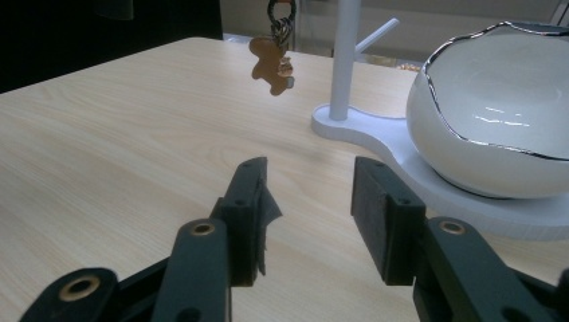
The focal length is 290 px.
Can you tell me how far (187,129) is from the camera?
33.4 cm

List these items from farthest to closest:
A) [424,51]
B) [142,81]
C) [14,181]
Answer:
[424,51] > [142,81] > [14,181]

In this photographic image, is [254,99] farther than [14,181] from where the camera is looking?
Yes

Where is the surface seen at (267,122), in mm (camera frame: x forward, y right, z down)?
(346, -19, -45)

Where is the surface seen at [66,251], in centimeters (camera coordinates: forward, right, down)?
(20.2, -15.2, 6.3)

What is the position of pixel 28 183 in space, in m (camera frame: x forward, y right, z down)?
(0.260, -0.229, 0.020)

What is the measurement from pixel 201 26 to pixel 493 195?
117.7 cm

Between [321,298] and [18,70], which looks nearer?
[321,298]

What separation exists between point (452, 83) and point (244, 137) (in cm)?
20.3

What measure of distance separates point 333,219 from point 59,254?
19.5 cm

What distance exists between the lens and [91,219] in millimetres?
226

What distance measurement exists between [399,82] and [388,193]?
414 mm

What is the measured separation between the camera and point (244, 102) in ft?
1.275

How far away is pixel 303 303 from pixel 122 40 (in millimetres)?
1014

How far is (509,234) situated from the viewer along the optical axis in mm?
205

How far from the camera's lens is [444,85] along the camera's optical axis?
0.789 feet

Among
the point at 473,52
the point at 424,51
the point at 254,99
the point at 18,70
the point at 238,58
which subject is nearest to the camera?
the point at 473,52

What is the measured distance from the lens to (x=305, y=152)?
11.66 inches

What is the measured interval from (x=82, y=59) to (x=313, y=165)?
2.904 ft

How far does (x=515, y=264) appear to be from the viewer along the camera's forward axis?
7.46 inches

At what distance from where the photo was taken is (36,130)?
0.333 meters

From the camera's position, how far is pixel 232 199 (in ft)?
0.253

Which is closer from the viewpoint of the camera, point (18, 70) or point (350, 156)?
point (350, 156)
